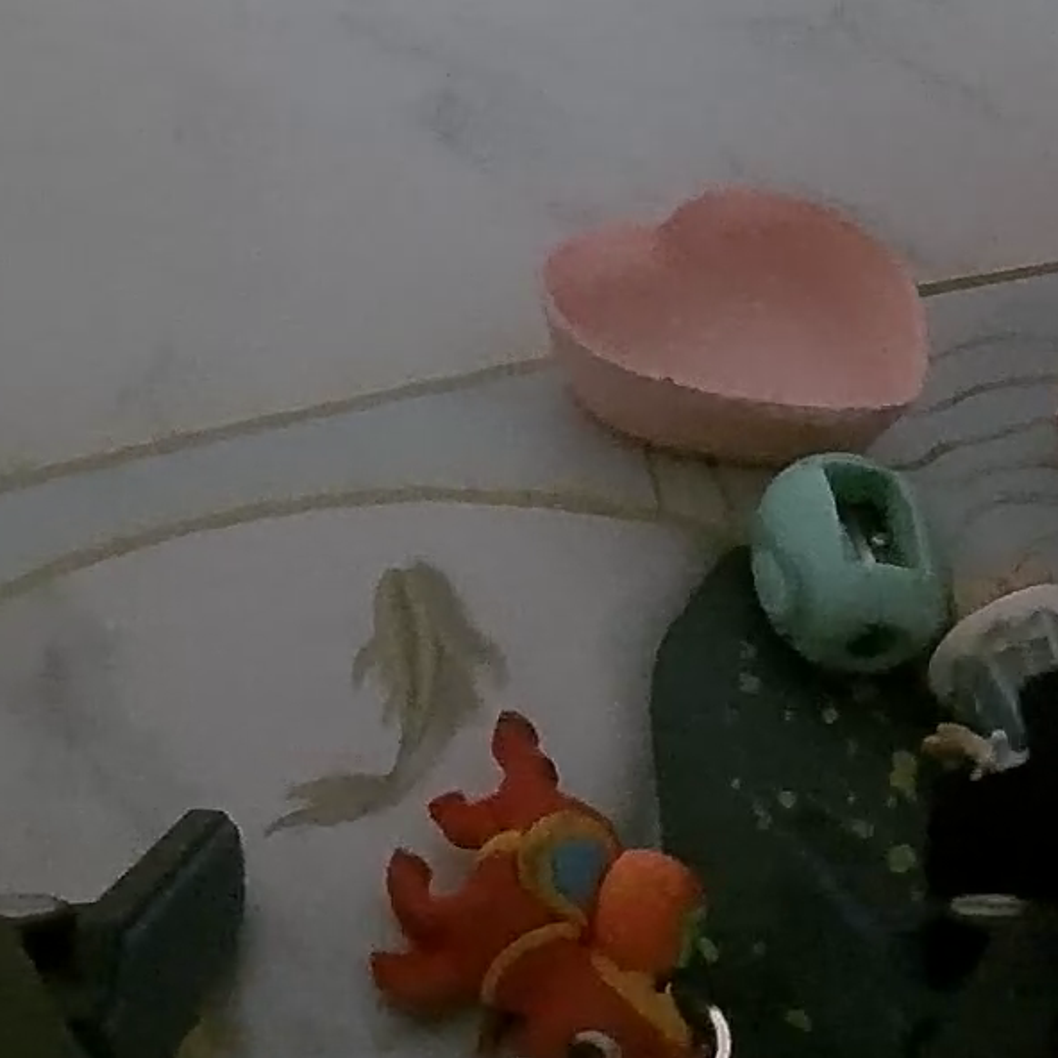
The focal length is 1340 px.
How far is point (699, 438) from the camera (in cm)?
22.6
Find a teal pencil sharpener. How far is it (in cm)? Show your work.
Pixel: (851, 581)
Edge pixels: (801, 462), (887, 671)
Size in pixels = √((887 - 801)² + (671 - 462)²) = 226 px
Real size ≈ 3.4 cm
Distance from the camera = focal length × real size / size in pixels = 1340 × 3.4 / 226 = 20.2 cm
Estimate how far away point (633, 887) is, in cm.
14.8
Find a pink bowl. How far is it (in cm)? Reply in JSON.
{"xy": [762, 331], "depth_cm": 23.9}
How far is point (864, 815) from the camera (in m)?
0.177
